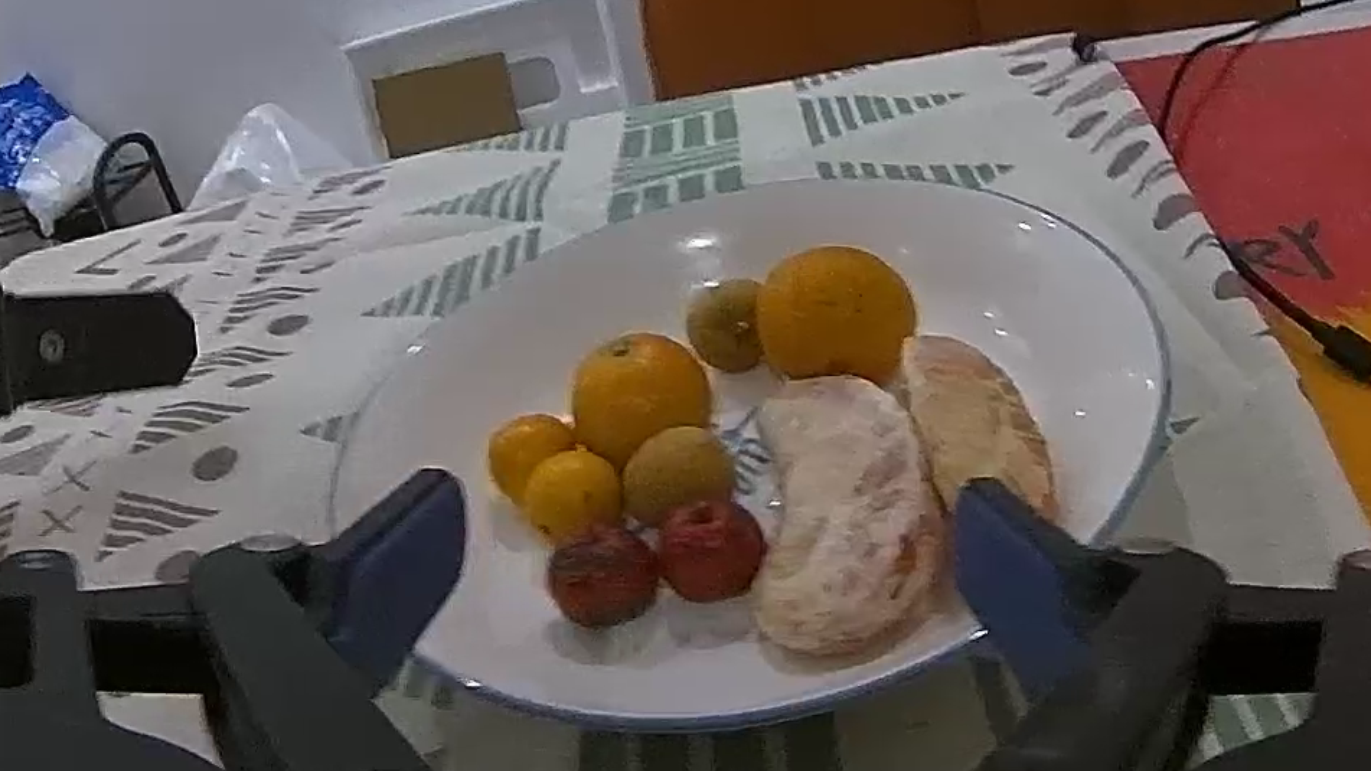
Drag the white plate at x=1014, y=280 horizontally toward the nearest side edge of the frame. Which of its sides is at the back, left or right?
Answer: left
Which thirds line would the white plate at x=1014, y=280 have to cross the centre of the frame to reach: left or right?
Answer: left
